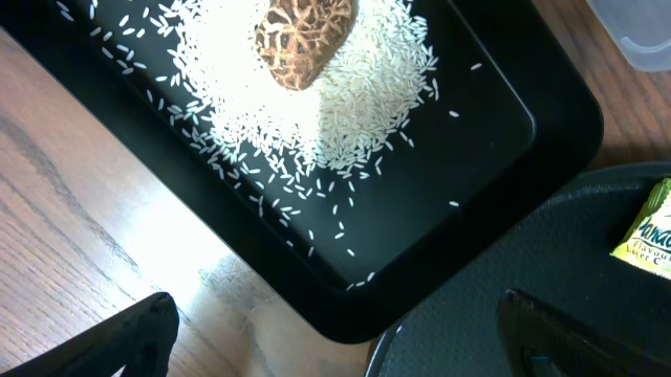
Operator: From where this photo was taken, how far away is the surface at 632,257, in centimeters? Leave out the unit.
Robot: 22.0
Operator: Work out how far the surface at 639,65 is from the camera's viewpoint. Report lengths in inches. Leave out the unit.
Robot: 8.1
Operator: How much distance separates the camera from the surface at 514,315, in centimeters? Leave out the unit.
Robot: 8.8
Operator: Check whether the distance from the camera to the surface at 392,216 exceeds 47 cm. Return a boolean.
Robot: False
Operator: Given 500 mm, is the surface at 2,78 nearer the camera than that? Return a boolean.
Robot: True
